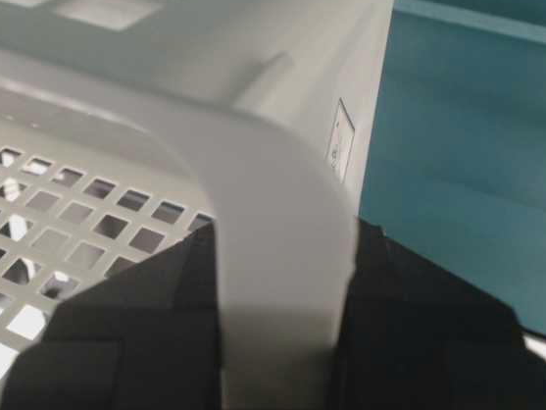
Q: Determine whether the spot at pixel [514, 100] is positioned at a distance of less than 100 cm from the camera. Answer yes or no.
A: yes
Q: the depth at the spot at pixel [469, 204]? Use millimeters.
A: 604 mm
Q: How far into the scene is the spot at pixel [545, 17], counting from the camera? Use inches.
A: 20.0 in
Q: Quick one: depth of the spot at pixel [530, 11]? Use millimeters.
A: 510 mm
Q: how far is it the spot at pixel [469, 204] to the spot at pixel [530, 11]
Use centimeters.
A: 18.0 cm
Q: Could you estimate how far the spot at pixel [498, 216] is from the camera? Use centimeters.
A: 59.8 cm
